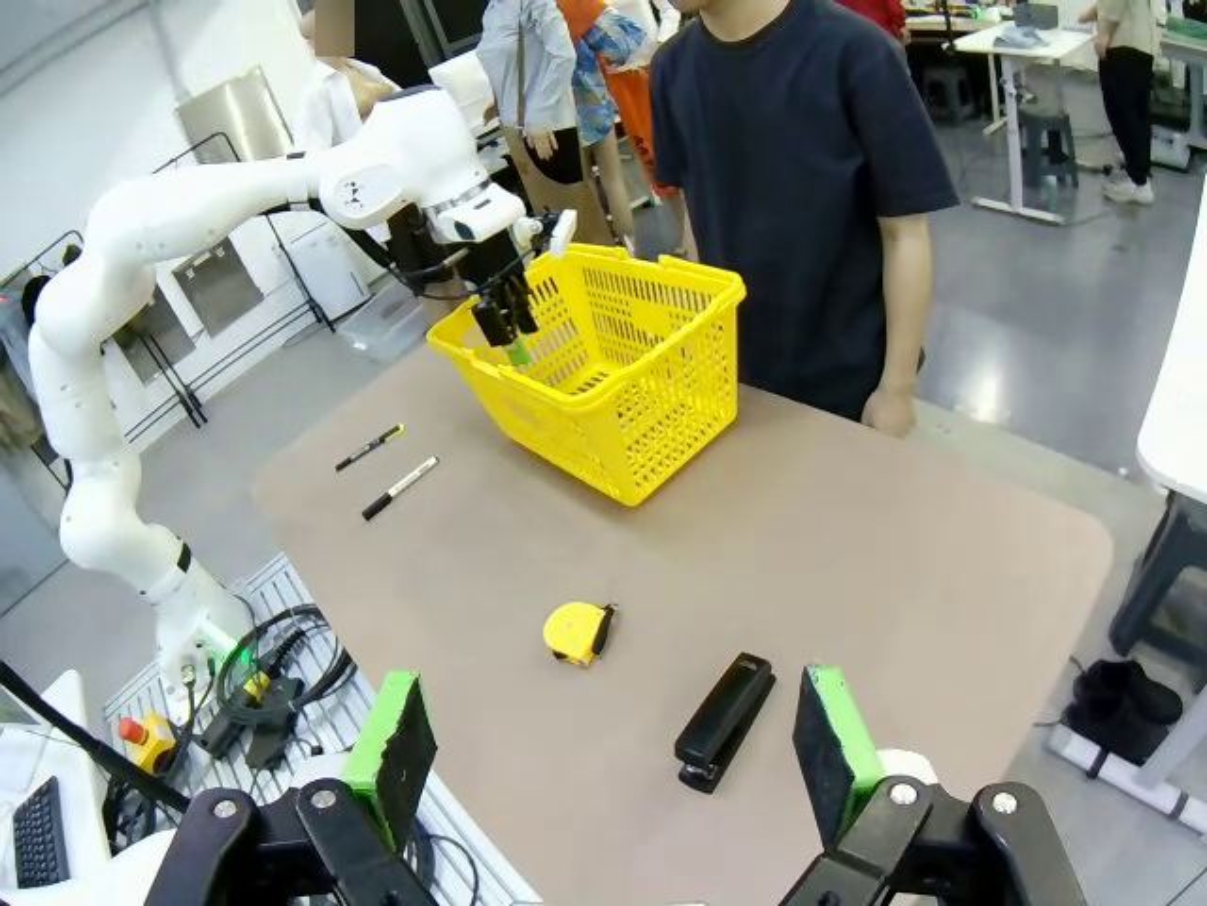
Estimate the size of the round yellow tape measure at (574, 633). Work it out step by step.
True span ≈ 6.3 cm
Edge pixels: (566, 662), (585, 602)
Apparent span = √((585 - 566)² + (662 - 602)²) = 63 px
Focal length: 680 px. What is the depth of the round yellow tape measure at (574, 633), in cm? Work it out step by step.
Distance from the camera = focal length · true span / apparent span = 680 · 6.3 / 63 = 68.0 cm
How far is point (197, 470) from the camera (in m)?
3.333
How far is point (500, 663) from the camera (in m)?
0.674
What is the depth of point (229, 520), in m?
2.826
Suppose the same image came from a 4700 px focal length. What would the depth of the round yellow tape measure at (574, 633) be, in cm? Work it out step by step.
Distance from the camera = focal length · true span / apparent span = 4700 · 6.3 / 63 = 470.0 cm
